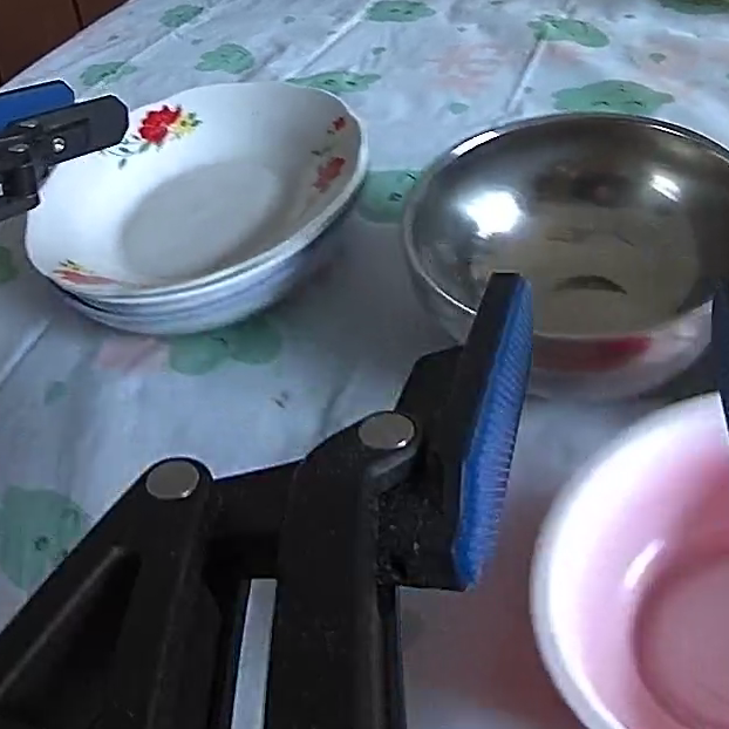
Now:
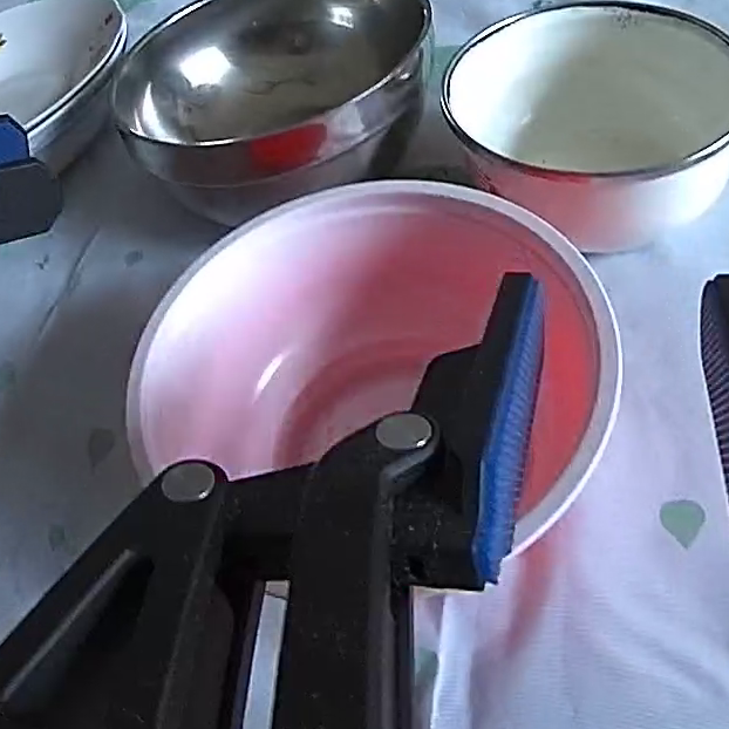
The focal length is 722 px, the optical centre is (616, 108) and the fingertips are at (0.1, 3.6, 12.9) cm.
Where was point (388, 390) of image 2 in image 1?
out of view
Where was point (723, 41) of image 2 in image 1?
out of view
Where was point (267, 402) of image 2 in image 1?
[633, 594]
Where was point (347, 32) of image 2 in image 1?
[660, 194]
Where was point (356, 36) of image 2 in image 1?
[670, 201]
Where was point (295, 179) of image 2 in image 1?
[651, 367]
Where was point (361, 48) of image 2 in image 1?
[674, 213]
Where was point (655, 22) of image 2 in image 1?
out of view
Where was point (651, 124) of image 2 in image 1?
out of view
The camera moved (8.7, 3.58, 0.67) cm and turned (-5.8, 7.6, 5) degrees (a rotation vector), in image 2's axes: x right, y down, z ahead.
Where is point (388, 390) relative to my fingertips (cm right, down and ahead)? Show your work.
In image 1: out of view, so can't triangulate
Estimated depth: about 18.6 cm
Right of the camera: about -6.4 cm
Down from the camera: about 8.0 cm
From the fingertips = (right, down, depth) - fingertips = (-6.4, 8.0, 18.6) - (0.1, 3.6, 12.9) = (-6.5, 4.4, 5.7) cm
Between the fingers? no
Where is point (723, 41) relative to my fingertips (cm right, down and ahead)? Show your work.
In image 1: out of view, so can't triangulate
Estimated depth: about 26.0 cm
Right of the camera = (x - centre x) * depth / focal length = (723 - 616) * 26.0 / 722 = 3.9 cm
Down from the camera = (y - centre y) * depth / focal length = (41 - 108) * 26.0 / 722 = -2.4 cm
From the fingertips = (right, down, depth) - fingertips = (3.9, -2.4, 26.0) - (0.1, 3.6, 12.9) = (3.8, -6.0, 13.1) cm
Between the fingers? no
